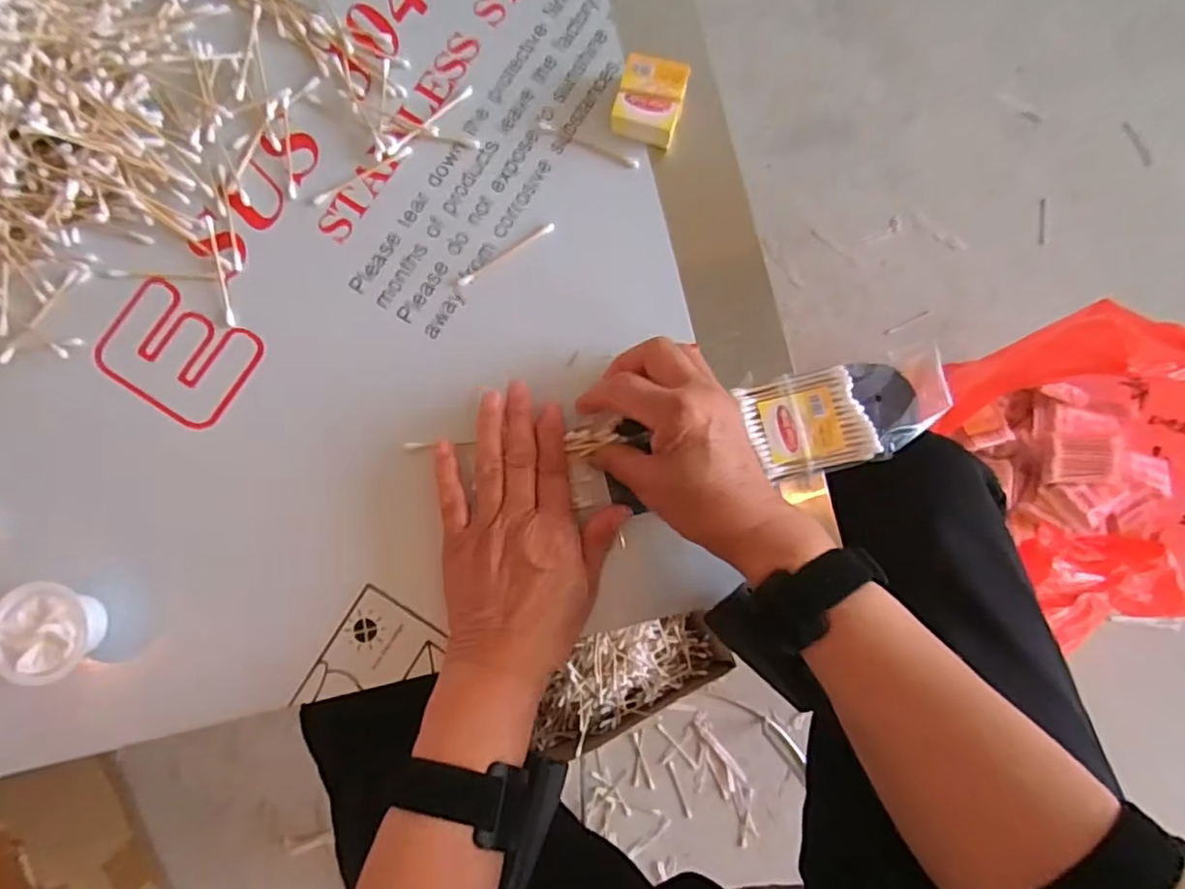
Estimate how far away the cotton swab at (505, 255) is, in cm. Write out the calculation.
Opposite edges: (456, 286), (554, 223)
True span: about 7.5 cm
Span in pixels = sqrt((554 - 456)^2 + (286 - 223)^2) = 117 px
Focal length: about 620 px
Distance = focal length * true span / span in pixels = 620 * 7.5 / 117 = 39.7 cm
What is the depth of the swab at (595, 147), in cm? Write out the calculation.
Opposite edges: (538, 124), (640, 166)
True span: about 7.3 cm
Span in pixels = sqrt((640 - 538)^2 + (166 - 124)^2) = 110 px
Distance = focal length * true span / span in pixels = 620 * 7.3 / 110 = 41.1 cm
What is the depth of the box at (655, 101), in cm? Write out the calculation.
Opposite edges: (663, 58), (639, 142)
True span: about 5.6 cm
Span in pixels = sqrt((663 - 639)^2 + (142 - 58)^2) = 87 px
Distance = focal length * true span / span in pixels = 620 * 5.6 / 87 = 39.9 cm
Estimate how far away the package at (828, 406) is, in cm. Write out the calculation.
Opposite edges: (748, 435), (951, 395)
True span: about 12.6 cm
Span in pixels = sqrt((951 - 748)^2 + (435 - 395)^2) = 207 px
Distance = focal length * true span / span in pixels = 620 * 12.6 / 207 = 37.7 cm
